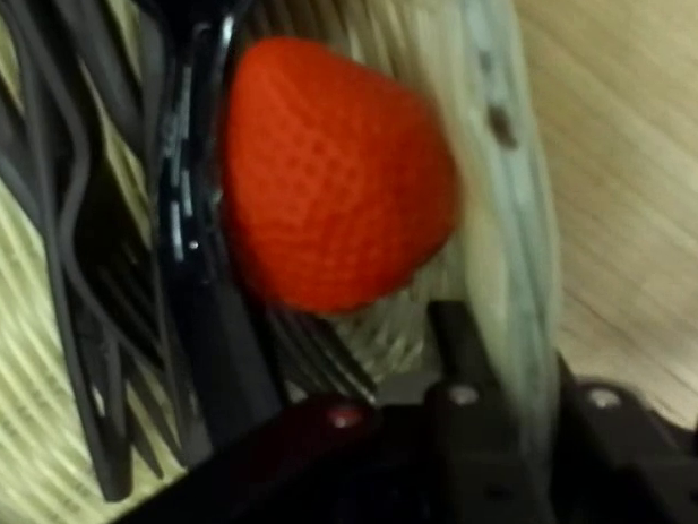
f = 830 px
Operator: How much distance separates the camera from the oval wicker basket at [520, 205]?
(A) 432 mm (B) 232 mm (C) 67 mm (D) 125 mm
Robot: (D) 125 mm
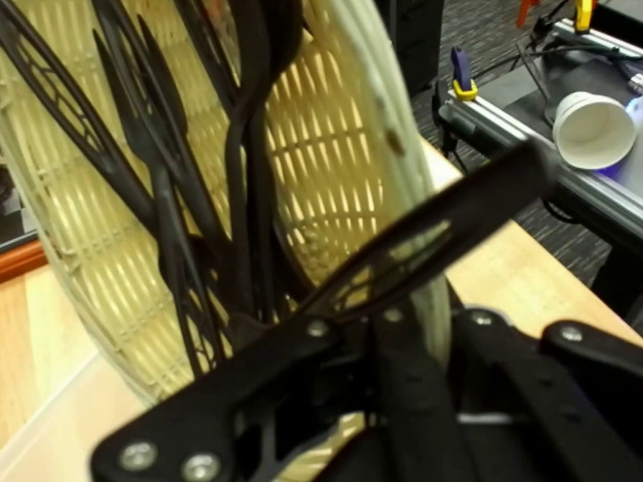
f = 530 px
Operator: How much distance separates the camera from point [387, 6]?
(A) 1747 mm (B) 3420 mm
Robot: (A) 1747 mm
